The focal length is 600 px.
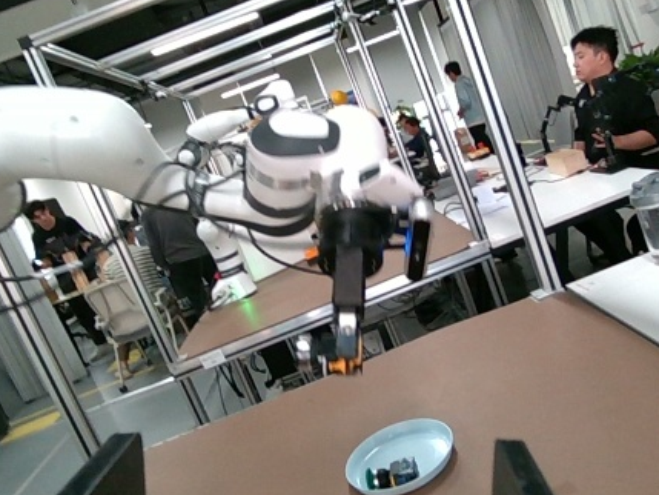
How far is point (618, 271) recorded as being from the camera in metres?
1.344

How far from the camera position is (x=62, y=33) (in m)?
1.883

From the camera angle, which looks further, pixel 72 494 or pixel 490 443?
pixel 490 443

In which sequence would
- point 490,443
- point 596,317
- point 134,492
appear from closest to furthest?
point 134,492, point 490,443, point 596,317

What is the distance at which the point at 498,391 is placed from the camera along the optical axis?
3.470 ft

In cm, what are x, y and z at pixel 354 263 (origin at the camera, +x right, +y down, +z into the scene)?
(2.8, 1.7, 65.1)

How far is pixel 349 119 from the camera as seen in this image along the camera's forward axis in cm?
67.6

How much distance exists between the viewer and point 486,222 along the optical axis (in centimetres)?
235.1

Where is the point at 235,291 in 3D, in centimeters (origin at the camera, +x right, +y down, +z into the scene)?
(-40.6, 19.0, 263.5)

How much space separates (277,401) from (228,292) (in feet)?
4.273

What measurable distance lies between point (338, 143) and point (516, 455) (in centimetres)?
54.6

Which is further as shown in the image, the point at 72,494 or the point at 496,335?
the point at 496,335

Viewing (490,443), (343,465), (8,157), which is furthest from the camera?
(343,465)

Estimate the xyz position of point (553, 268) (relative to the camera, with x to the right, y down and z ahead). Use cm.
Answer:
(53.1, 4.9, 137.7)

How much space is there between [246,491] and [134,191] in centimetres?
62.2

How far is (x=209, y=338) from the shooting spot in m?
2.214

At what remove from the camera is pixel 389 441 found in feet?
3.336

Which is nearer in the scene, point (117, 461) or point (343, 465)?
point (117, 461)

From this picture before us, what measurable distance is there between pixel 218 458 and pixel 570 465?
0.716 m

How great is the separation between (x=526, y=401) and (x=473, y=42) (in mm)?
747

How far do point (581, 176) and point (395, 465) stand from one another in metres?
1.955

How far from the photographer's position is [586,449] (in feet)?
2.667

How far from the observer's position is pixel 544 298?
4.487 ft
